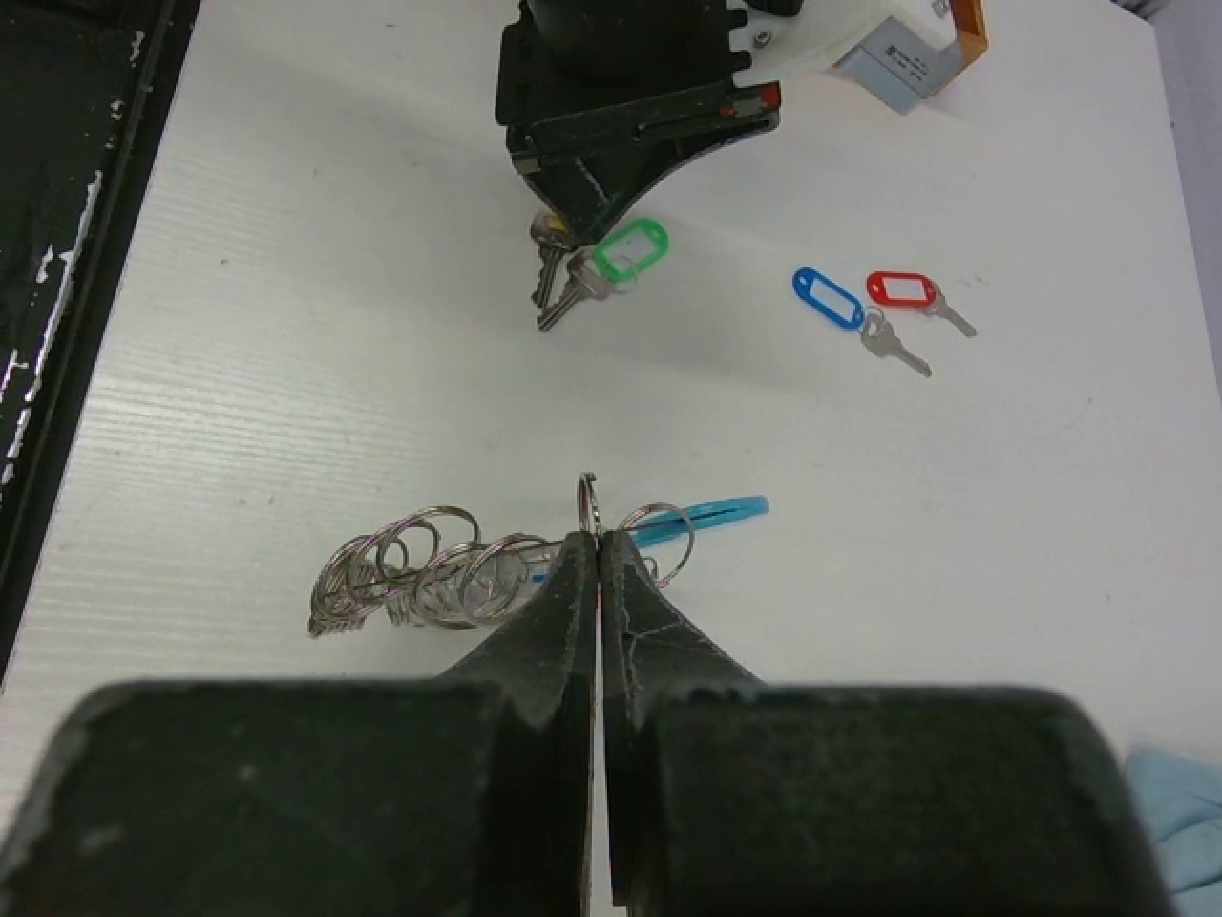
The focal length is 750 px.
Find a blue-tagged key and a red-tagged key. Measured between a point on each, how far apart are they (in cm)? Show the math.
Blue-tagged key: at (825, 295), depth ≈ 41.8 cm
Red-tagged key: at (902, 287), depth ≈ 44.3 cm
Gap in the image plane ≈ 5.4 cm
Depth gap = 44.3 − 41.8 = 2.5 cm
Total distance = √(gap in the image plane² + depth gap²) = √(5.4² + 2.5²) = 6.0 cm
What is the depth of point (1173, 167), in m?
0.606
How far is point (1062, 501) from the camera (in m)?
0.456
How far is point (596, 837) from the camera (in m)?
0.068
